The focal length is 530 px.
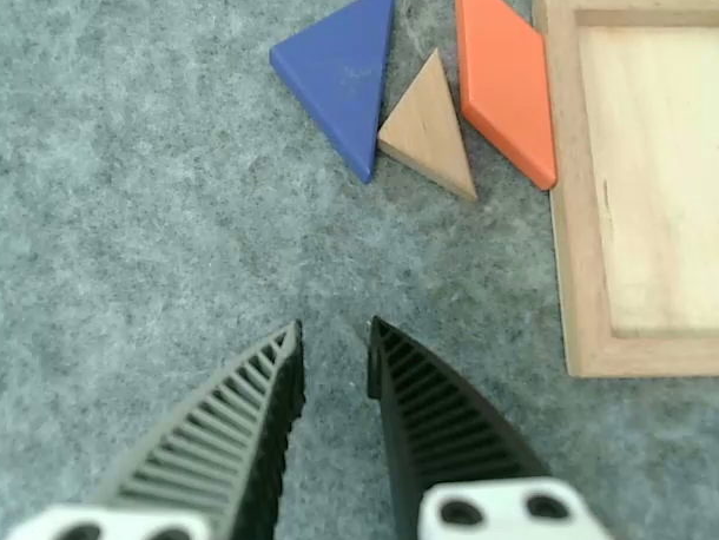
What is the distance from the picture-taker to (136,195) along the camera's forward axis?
0.16m

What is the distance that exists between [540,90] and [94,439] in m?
0.16

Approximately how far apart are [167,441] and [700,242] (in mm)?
153

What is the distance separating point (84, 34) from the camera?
169 millimetres

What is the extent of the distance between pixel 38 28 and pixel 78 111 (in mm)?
33

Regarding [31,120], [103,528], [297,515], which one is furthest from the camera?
[31,120]

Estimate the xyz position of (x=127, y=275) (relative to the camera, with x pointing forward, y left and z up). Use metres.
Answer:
(0.153, 0.066, -0.002)

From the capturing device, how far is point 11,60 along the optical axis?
166mm

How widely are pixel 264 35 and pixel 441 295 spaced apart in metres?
0.10

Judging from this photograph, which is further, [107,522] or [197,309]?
[197,309]

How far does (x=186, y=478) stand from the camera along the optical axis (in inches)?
3.28

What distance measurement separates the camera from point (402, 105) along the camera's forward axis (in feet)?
0.52

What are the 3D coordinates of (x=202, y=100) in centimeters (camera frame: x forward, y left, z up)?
(16.5, 4.9, 5.2)

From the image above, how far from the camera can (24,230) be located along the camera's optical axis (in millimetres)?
155

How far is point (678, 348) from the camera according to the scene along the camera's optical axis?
0.474 ft

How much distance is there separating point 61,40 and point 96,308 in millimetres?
87

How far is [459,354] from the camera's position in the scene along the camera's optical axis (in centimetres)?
15.0

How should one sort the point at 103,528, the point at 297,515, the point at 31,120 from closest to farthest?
the point at 103,528, the point at 297,515, the point at 31,120

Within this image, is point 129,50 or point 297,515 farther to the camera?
point 129,50

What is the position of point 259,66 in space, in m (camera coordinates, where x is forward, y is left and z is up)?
(0.168, 0.031, 0.064)

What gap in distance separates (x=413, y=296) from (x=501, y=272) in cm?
2.7

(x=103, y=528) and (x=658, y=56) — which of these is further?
(x=658, y=56)

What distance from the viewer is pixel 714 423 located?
148 millimetres
